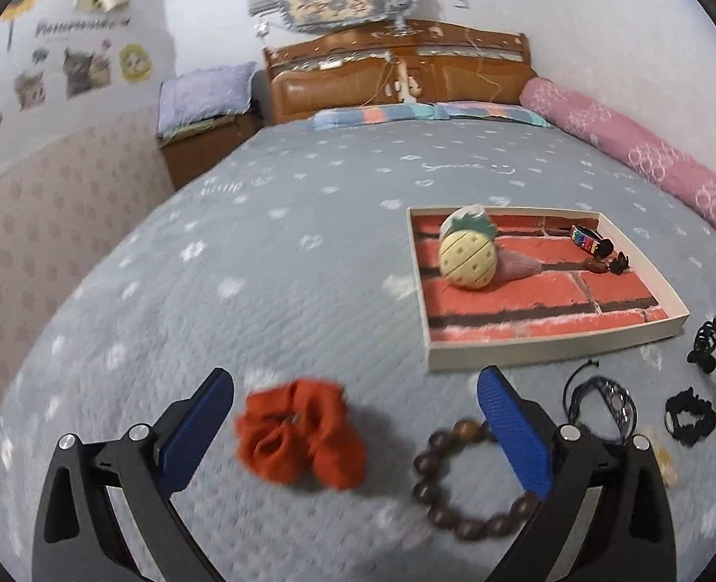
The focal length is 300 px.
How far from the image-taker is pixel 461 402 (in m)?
0.207

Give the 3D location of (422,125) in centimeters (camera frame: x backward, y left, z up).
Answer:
(-114.4, -28.5, 72.5)

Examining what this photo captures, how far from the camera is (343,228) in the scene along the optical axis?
0.435m

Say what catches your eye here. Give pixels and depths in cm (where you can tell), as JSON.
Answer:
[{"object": "black scrunchie", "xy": [689, 414]}, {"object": "pineapple plush", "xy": [467, 260], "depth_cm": 27.9}, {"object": "orange scrunchie", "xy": [300, 434], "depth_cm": 16.1}, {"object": "brown bead bracelet", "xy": [470, 487]}, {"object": "red brick-pattern floor", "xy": [537, 313], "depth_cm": 26.0}]

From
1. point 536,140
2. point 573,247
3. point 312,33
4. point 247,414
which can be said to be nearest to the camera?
point 247,414

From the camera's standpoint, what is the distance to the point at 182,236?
49.1 centimetres

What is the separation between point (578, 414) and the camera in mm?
170

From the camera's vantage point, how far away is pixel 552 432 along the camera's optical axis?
0.066 m

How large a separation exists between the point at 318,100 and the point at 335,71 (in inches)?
9.06

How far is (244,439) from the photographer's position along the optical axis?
15.9 cm

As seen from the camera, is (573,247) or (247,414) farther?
(573,247)

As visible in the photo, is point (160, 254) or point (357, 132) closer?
point (160, 254)

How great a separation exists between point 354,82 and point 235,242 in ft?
5.185

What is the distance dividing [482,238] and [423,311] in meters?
0.111

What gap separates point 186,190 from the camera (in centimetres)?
77.1

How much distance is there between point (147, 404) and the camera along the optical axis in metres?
0.211

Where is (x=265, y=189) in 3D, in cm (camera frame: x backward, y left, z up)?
(-62.5, 20.8, 22.8)

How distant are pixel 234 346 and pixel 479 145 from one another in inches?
35.56
